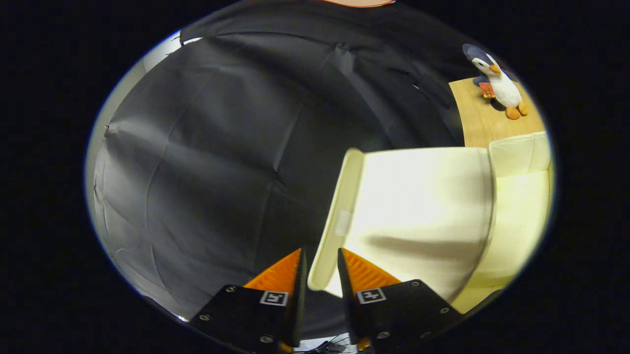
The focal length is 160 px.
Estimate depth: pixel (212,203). The camera is 358 millimeters from pixel (212,203).
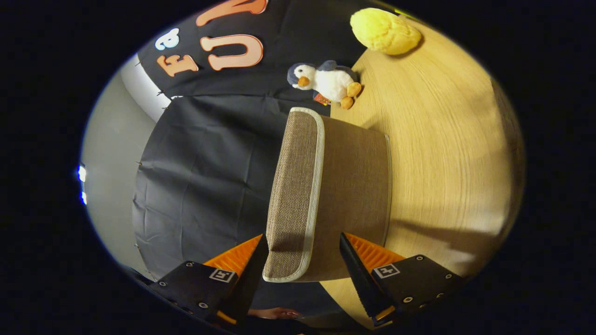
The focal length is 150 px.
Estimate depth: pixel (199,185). The camera is 731 millimeters from pixel (199,185).
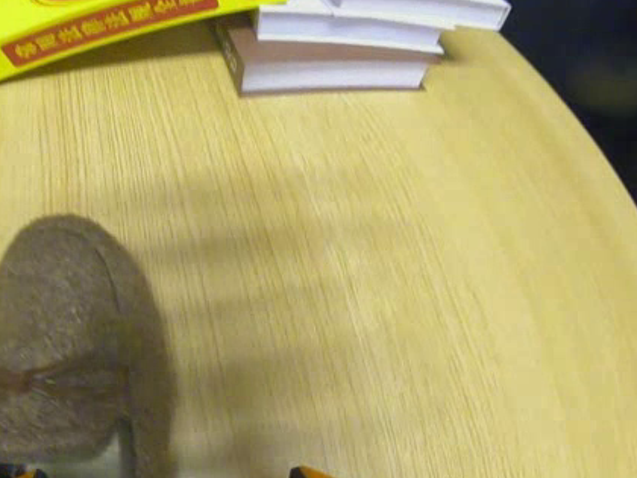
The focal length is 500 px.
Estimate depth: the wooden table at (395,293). The camera is 273 millimeters from the wooden table at (395,293).
